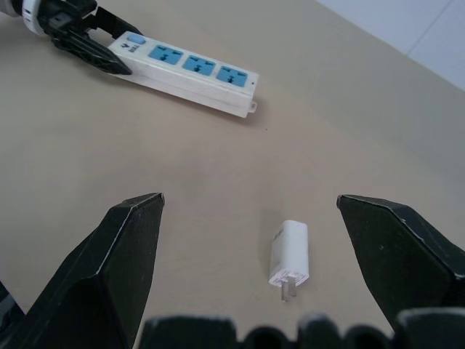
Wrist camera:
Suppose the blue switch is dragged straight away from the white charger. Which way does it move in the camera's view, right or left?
left
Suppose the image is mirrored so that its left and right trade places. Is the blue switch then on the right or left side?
right
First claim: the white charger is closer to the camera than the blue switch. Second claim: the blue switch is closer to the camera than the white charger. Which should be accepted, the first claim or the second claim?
the first claim
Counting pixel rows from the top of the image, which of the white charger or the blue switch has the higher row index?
the white charger
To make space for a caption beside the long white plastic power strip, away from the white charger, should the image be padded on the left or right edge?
left
